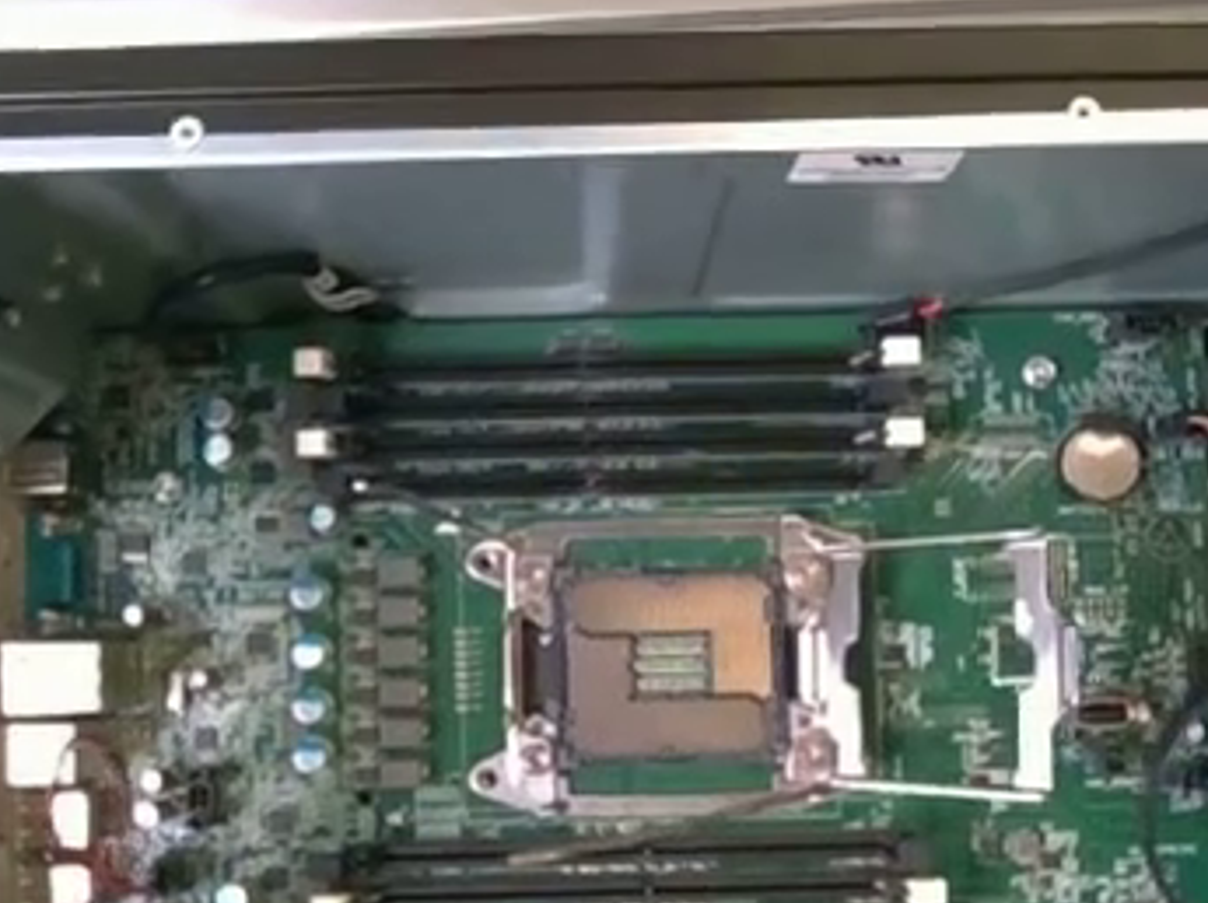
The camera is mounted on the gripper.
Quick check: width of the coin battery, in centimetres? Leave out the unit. 2.4
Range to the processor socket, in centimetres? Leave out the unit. 35.7
